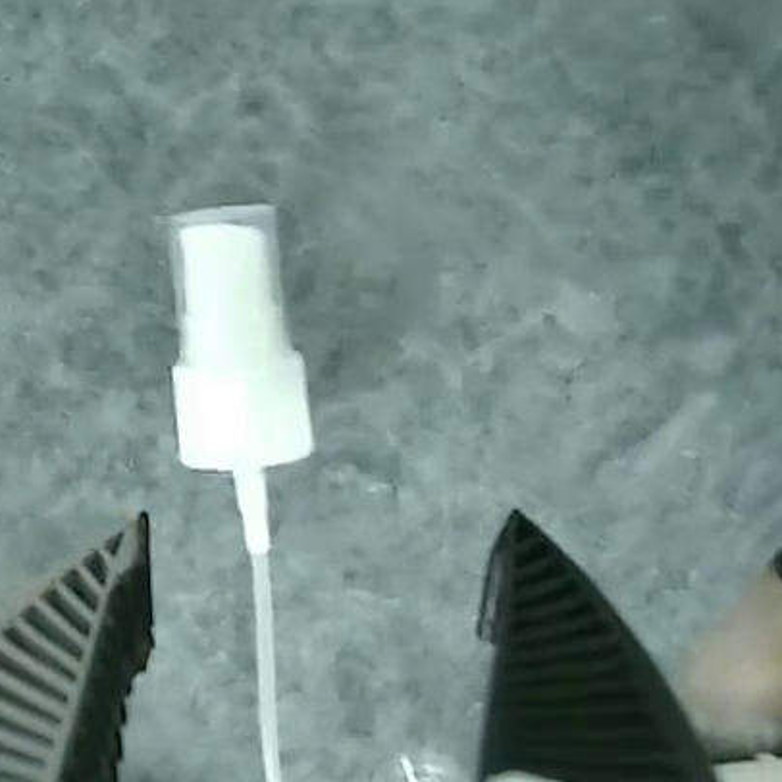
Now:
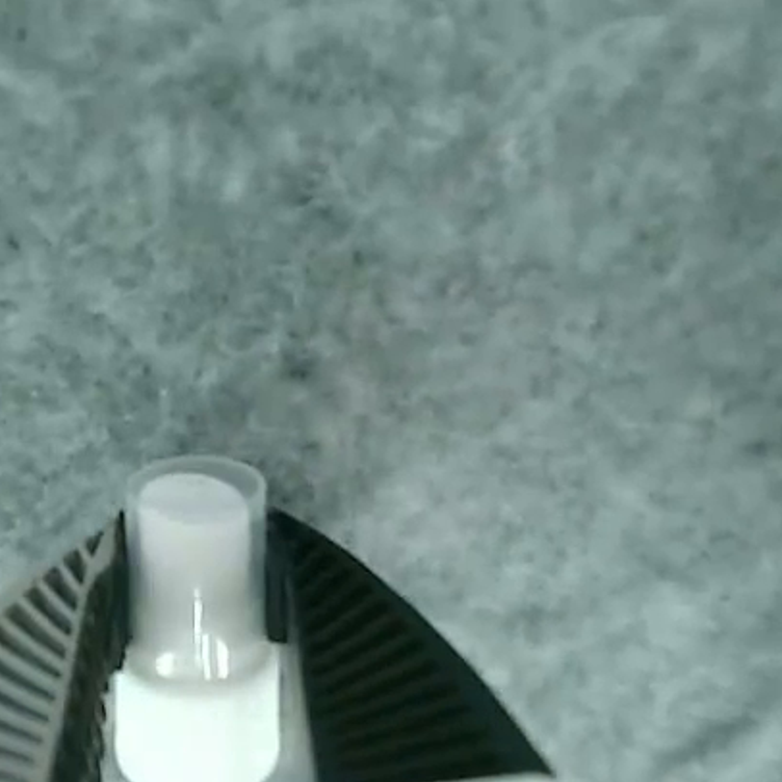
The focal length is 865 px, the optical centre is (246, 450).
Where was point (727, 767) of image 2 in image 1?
[657, 449]
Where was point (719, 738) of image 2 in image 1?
[645, 419]
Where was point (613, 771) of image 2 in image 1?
[557, 458]
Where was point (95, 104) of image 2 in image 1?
out of view
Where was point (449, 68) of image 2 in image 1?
out of view
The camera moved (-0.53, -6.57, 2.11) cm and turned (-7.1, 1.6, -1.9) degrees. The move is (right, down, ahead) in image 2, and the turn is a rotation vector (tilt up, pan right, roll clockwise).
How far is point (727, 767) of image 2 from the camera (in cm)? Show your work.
Match in image 1: (657, 449)
Lens distortion: small
Without the rotation = (657, 449) rotated by (7.1, -1.6, 1.9) degrees = (632, 355)
Parallax in y = 355 - 767 = -412 px
Pixels from centre = 355 - 450 = -95 px
Depth = (focal length * move down - pixels from centre * move ahead) / parallax = (865 * (-6.57) - (-95) * 2.11) / (-412) = (-5683.05 - (-200.45)) / (-412) = -5482.6 / (-412) = 13.3 cm
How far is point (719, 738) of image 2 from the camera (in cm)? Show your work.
Match in image 1: (645, 419)
Lens distortion: small
Without the rotation = (645, 419) rotated by (7.1, -1.6, 1.9) degrees = (623, 325)
Parallax in y = 325 - 738 = -413 px
Pixels from centre = 325 - 450 = -125 px
Depth = (focal length * move down - pixels from centre * move ahead) / parallax = (865 * (-6.57) - (-125) * 2.11) / (-413) = (-5683.05 - (-263.75)) / (-413) = -5419.3 / (-413) = 13.1 cm
